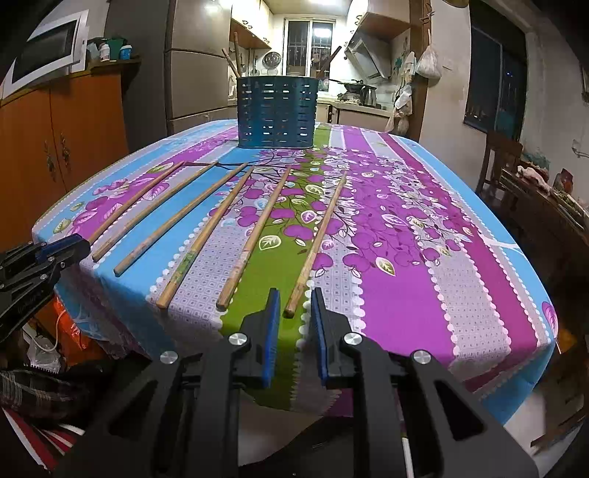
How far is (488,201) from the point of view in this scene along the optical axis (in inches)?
53.03

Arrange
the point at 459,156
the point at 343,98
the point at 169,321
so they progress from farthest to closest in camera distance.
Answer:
the point at 343,98
the point at 459,156
the point at 169,321

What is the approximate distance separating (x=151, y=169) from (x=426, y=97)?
1639 mm

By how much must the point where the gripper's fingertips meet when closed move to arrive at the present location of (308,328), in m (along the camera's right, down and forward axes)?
(0.006, 0.012, -0.008)

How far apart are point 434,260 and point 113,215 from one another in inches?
13.63

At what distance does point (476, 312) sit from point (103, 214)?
1.312 ft

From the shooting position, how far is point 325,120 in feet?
9.26

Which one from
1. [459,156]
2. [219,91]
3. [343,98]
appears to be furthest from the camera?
[343,98]

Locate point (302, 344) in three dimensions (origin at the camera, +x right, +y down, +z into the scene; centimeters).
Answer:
(0.4, 5.5, 11.4)

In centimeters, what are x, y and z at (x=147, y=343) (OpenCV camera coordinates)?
(-12.9, 8.8, 15.1)

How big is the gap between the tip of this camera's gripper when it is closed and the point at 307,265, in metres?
0.04

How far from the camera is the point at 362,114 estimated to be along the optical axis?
1526 millimetres

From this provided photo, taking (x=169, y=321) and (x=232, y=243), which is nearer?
(x=169, y=321)

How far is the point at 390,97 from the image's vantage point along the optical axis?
1.82 meters

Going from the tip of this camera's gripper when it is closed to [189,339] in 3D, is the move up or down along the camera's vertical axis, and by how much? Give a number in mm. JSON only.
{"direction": "down", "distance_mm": 28}

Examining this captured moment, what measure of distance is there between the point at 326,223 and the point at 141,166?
38.8 cm

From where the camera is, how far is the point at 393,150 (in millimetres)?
484

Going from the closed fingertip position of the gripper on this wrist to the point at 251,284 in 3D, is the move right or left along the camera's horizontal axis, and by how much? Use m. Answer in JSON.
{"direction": "left", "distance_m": 0.030}

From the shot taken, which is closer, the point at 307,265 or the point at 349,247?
the point at 307,265

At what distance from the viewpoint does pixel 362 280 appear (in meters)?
0.15

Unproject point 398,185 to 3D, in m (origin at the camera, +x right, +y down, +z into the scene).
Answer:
(0.148, -0.083, 0.295)

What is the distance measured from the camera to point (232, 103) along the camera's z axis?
158.2cm

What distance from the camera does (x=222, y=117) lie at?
4.016 ft

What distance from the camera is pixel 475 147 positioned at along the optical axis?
4.100ft

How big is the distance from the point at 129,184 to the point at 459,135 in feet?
6.31

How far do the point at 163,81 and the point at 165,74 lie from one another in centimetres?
3.5

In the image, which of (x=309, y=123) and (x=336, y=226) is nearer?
(x=336, y=226)
